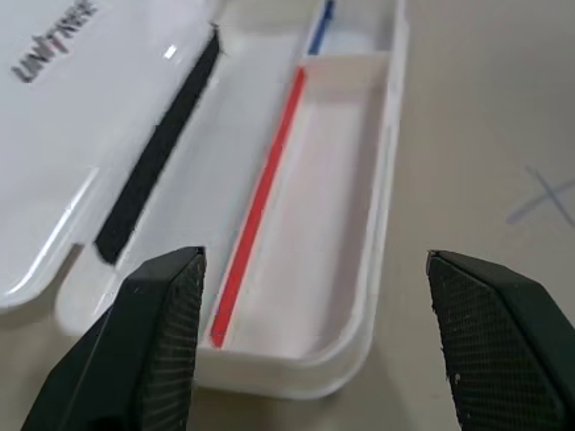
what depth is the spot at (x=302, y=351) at I'd estimate 15.1 cm.
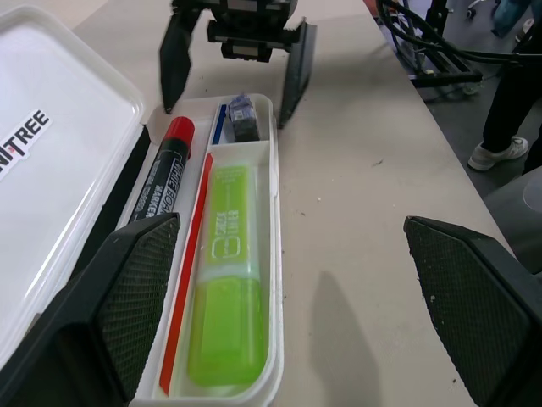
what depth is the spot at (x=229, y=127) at I'd estimate 22.6 cm.
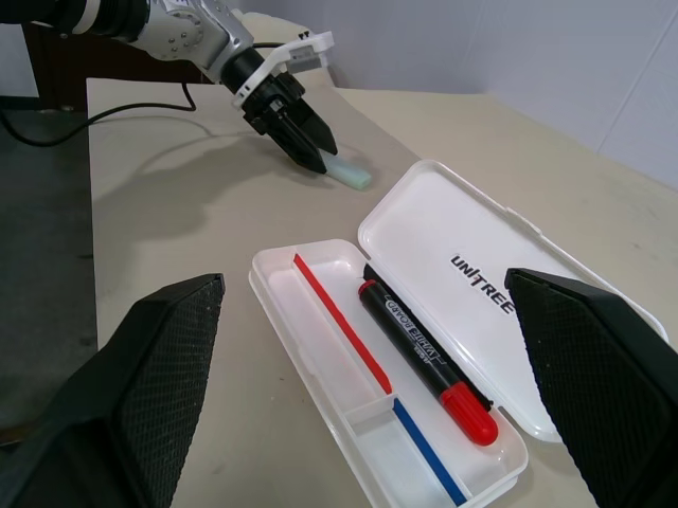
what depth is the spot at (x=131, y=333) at I'd estimate 6.7 cm.
